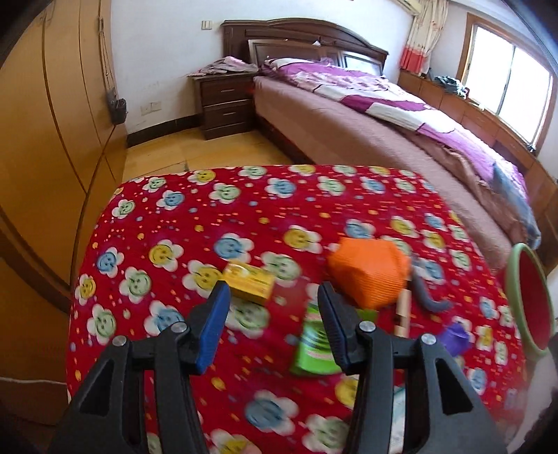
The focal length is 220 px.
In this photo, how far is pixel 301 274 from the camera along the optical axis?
20.1 centimetres

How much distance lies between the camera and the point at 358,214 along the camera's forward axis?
0.260 m

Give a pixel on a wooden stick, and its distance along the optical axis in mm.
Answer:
[403, 314], 164 mm

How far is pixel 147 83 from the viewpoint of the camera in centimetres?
116.7

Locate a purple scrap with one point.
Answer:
(453, 337)

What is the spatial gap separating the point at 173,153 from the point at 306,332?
157.5cm

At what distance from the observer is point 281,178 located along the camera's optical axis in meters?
0.294

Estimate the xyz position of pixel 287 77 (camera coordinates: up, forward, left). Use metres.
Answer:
(1.059, 1.204, -0.073)

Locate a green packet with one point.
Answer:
(314, 346)

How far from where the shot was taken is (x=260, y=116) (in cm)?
144.4

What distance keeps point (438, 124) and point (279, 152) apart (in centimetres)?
115.1

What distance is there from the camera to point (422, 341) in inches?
2.40

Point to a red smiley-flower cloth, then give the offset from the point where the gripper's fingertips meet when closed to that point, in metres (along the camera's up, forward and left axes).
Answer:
(167, 224), offset (0.043, 0.100, 0.128)

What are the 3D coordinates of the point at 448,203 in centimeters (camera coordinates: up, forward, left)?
(8.7, 52.3, -55.3)

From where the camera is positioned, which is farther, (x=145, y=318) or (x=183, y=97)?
(x=183, y=97)

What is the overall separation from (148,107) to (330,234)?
185.9cm

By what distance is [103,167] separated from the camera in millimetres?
762

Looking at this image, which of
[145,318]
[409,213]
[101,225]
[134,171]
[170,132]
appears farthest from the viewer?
[170,132]

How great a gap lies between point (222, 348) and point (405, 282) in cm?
18.9

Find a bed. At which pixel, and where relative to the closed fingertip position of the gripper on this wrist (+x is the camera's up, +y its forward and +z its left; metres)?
(366, 140), offset (0.395, 0.617, -0.359)

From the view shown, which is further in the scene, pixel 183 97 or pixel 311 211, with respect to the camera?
pixel 183 97

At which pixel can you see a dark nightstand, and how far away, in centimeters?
(223,101), 134.2 centimeters

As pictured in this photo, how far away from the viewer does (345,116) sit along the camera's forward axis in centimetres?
85.0
